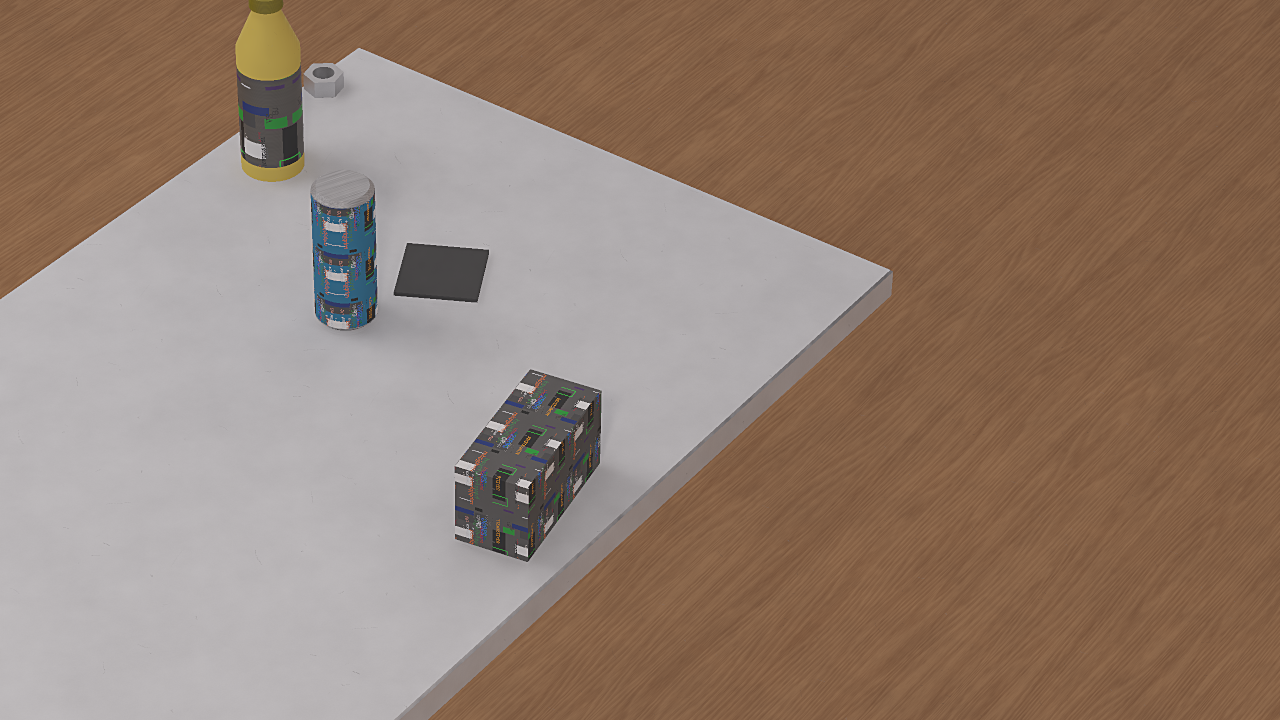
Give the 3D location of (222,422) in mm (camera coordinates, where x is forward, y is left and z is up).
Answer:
(2966, 341, -51)

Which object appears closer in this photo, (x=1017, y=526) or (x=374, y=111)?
(x=374, y=111)

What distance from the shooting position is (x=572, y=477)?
2882 millimetres

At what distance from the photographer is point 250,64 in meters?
3.164

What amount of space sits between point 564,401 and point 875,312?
5.130 feet

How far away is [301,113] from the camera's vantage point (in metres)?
3.219

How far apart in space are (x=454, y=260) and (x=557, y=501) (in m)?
0.355

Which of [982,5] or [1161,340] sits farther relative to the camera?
[982,5]

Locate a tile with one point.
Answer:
(441, 272)

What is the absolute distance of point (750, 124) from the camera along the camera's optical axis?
185.53 inches

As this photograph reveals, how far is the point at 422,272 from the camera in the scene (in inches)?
123.18

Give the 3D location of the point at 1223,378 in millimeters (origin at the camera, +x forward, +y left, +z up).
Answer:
(4314, -692, -22)

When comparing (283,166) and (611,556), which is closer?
(283,166)

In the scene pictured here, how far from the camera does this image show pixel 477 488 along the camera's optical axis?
2815 millimetres

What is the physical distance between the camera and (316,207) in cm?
299.7

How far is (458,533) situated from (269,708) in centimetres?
23.6

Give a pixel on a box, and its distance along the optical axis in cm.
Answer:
(527,465), 281.3 cm

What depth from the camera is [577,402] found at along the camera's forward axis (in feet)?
9.437

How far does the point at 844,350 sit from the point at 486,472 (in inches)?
62.15
